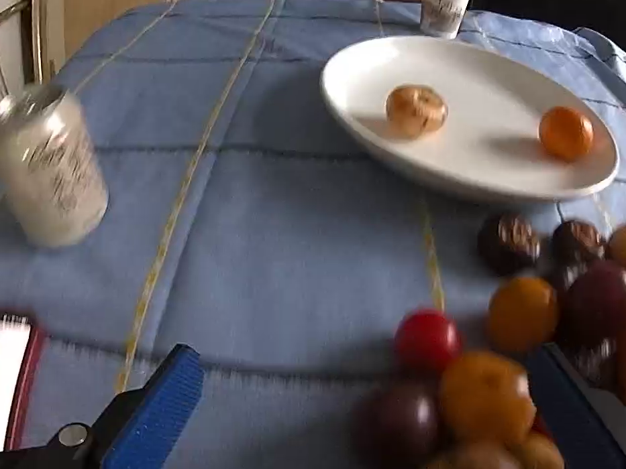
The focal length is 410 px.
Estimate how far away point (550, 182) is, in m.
0.29
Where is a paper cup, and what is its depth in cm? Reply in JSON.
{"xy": [446, 3], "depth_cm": 46.9}
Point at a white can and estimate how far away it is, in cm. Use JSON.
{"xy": [49, 171], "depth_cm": 17.1}
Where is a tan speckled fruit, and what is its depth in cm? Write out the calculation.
Position in the image: (416, 112)
Edges: (385, 112), (447, 112)
Span in pixels = 447 − 385 = 62 px
Actual span ≈ 4.6 cm
Depth = focal length × actual span / span in pixels = 410 × 4.6 / 62 = 30.4 cm
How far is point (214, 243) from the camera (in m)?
0.23
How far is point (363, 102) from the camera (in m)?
0.33
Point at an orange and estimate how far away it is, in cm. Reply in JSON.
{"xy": [567, 132], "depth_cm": 29.5}
